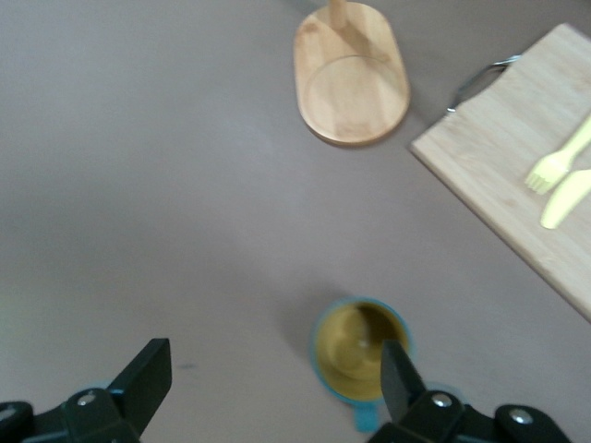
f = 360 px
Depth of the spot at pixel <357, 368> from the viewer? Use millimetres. 357
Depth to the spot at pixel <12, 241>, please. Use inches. 18.7
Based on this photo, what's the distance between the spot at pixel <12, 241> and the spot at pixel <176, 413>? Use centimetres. 32.5
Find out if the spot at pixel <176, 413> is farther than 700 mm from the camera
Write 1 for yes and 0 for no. 0
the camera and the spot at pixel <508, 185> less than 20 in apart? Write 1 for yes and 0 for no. 1
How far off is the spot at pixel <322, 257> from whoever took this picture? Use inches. 16.1
